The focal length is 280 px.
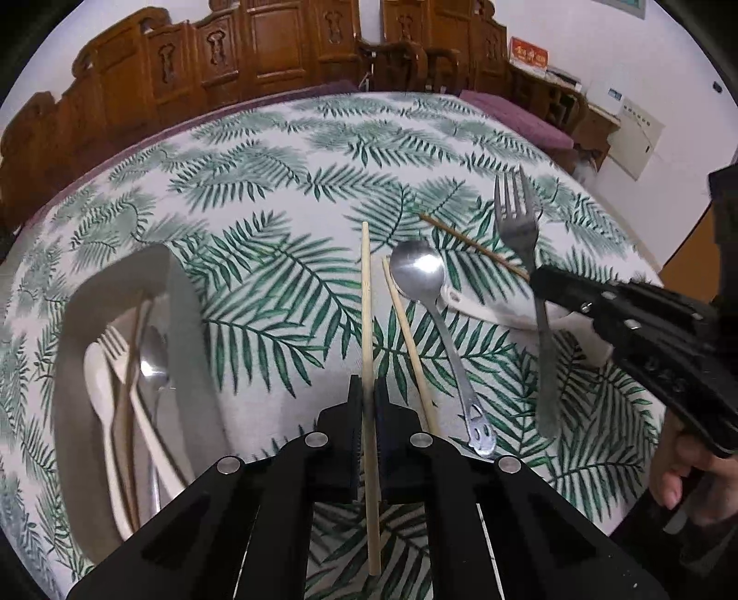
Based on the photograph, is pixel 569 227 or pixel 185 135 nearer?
pixel 569 227

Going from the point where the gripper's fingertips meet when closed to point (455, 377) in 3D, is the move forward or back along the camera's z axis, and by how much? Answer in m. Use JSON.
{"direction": "forward", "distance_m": 0.046}

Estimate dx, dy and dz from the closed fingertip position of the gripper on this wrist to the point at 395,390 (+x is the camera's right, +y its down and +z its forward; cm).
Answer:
(1.7, 1.3, 4.2)

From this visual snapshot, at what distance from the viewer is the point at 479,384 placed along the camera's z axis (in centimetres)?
17.5

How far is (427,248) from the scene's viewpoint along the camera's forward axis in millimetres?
209

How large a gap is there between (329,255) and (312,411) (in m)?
0.125

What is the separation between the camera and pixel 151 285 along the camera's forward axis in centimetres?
18.2

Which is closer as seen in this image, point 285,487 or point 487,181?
point 285,487

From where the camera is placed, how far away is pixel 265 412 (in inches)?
6.28

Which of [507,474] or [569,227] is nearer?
[507,474]

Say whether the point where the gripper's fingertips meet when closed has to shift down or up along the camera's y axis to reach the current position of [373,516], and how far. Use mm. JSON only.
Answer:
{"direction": "down", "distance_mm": 57}

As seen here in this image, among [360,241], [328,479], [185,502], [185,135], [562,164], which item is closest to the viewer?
[185,502]

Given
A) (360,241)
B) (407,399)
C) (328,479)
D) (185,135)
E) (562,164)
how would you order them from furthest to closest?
(562,164), (185,135), (360,241), (407,399), (328,479)

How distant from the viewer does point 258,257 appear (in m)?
0.224

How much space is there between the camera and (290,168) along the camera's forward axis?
30.3 cm

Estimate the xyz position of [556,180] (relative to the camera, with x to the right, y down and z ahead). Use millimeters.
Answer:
(301, -215, 345)

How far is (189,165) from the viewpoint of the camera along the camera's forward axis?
0.325 meters

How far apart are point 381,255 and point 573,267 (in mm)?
206

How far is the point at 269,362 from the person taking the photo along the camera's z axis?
0.176 m

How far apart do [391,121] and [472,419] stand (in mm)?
461

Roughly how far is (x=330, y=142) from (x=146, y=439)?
399mm

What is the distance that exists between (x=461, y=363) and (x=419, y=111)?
508 millimetres

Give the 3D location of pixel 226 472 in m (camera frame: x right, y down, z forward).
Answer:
(-0.039, 0.044, 0.062)

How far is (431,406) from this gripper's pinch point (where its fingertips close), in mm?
56

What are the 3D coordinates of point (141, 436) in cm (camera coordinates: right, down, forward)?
(-15.8, 8.5, 13.6)

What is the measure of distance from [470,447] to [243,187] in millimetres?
333

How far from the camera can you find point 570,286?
0.119 metres
